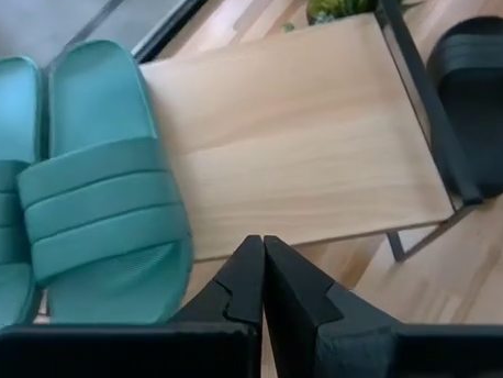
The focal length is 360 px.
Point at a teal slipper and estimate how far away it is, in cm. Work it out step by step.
Pixel: (107, 222)
Edges: (21, 200), (170, 173)
Span in the image = sqrt((170 - 21)**2 + (200 - 173)**2) = 151 px
Actual span ~ 10.0 cm
Distance from the camera = focal length * actual span / span in the image = 360 * 10.0 / 151 = 23.8 cm
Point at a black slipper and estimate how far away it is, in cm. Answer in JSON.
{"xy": [480, 64], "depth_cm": 37.6}
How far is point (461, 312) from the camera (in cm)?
34.7
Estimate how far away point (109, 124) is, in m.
0.284
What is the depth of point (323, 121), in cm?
28.4
